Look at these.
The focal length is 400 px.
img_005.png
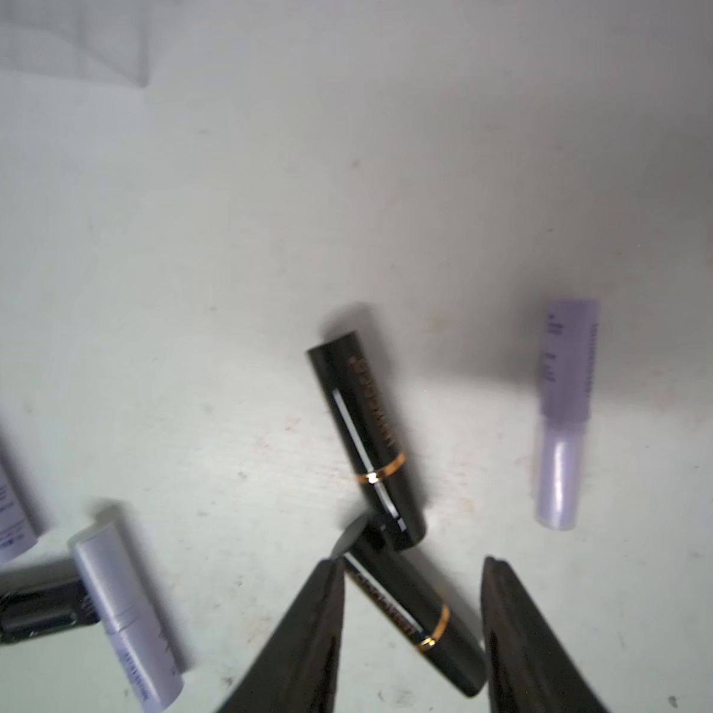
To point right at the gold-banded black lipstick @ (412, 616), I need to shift 0 centimetres right and 7 centimetres down.
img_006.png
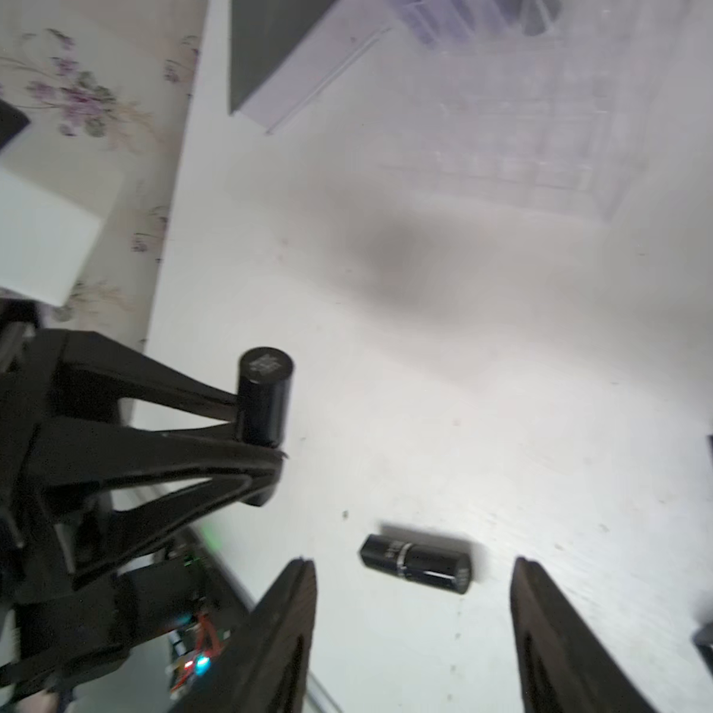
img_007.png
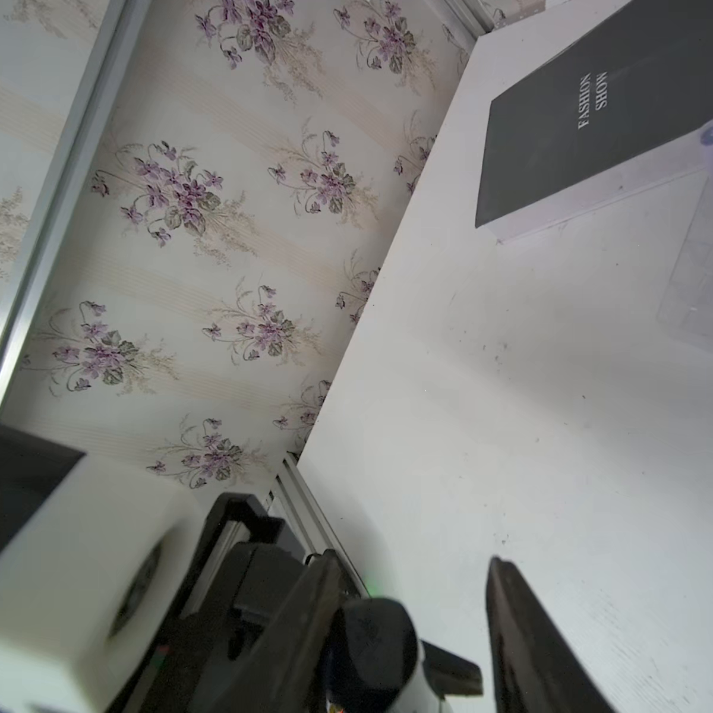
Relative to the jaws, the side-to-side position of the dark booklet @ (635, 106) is 19 centimetres right.
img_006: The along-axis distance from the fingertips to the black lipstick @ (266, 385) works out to 6 centimetres.
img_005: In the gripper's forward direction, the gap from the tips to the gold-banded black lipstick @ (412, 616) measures 3 centimetres.
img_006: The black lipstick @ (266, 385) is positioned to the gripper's left.
